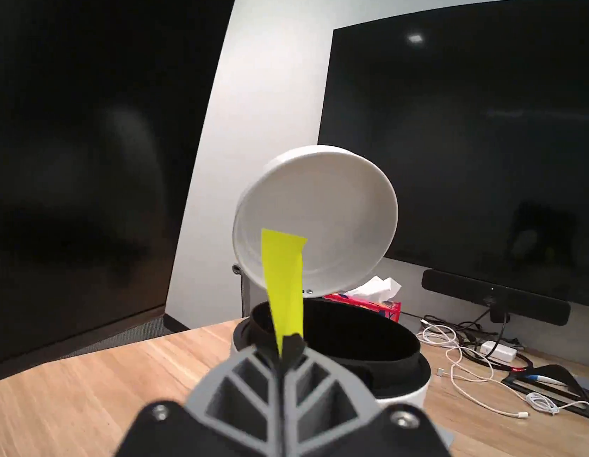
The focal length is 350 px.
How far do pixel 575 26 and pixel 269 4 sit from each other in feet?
5.248

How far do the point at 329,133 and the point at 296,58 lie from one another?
58.0cm

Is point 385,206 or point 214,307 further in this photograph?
point 214,307

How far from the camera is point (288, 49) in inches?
71.88

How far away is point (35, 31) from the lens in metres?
0.157

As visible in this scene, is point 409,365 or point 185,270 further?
point 185,270

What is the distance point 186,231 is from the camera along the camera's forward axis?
2.388m

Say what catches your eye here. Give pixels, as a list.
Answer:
- sticky note (285, 285)

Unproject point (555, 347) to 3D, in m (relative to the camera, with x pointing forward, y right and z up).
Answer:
(1.035, 0.880, -0.388)

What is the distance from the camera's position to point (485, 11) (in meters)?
1.091

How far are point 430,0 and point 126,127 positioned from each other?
1.556 meters

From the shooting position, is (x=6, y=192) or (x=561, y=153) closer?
(x=6, y=192)

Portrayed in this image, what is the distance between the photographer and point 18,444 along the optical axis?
1.136ft

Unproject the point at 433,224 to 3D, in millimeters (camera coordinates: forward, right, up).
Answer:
(1203, 491, 16)

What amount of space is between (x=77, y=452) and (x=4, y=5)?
1.569 ft

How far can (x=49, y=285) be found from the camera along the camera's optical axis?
0.207 meters

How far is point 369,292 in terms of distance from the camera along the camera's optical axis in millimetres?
954

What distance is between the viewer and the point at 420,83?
124.3cm
